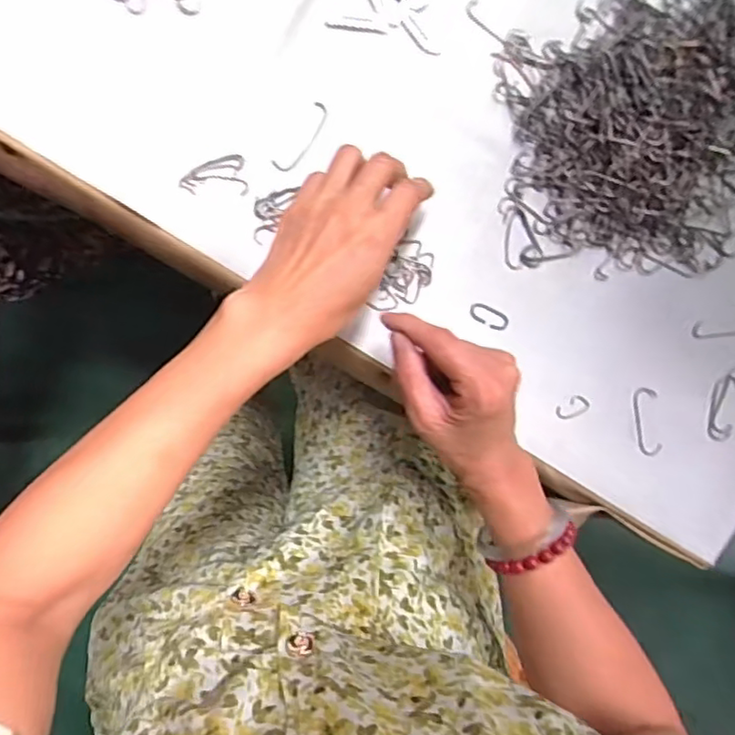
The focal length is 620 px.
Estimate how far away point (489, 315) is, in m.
0.439
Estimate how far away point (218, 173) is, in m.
0.429
